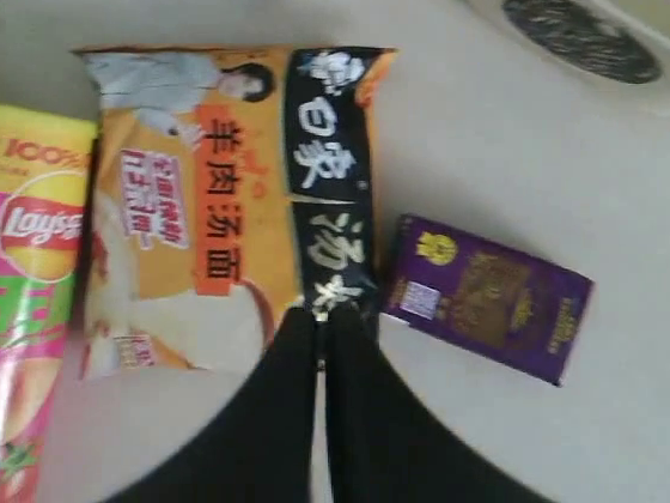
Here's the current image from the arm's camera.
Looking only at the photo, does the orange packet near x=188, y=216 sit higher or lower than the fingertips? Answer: higher
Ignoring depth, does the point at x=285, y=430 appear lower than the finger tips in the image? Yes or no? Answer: yes
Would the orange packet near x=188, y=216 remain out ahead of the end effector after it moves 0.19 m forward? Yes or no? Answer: no
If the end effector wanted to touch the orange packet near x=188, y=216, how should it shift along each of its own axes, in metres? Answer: 0.059 m to the left, 0.028 m down and 0.134 m forward
